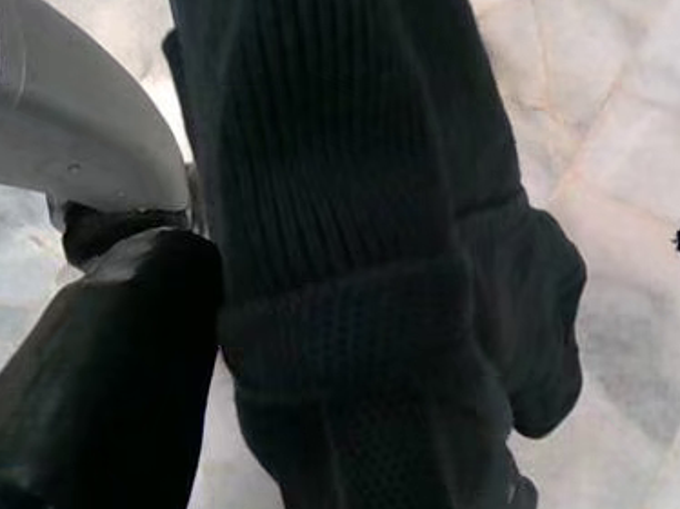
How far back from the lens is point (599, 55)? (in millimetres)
~939 mm
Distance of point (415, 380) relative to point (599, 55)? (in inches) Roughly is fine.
~38 in
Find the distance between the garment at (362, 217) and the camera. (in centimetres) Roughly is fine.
~7 cm
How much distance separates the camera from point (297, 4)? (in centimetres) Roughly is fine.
~7 cm
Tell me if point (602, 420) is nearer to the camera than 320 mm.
no
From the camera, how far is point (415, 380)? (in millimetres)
~71 mm
